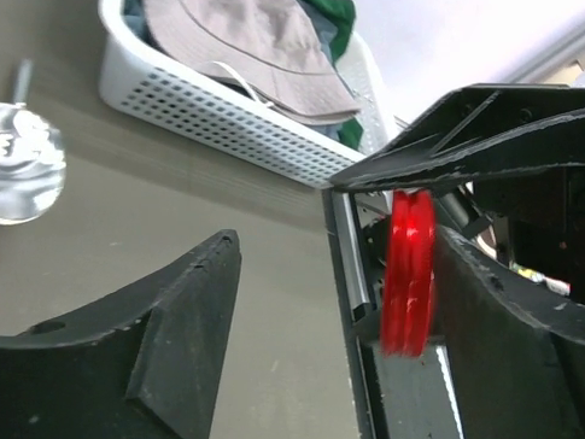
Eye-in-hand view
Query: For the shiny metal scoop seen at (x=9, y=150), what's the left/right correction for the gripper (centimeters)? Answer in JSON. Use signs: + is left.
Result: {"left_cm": 21.7}
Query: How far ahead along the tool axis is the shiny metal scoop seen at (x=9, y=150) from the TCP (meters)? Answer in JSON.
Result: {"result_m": 0.131}
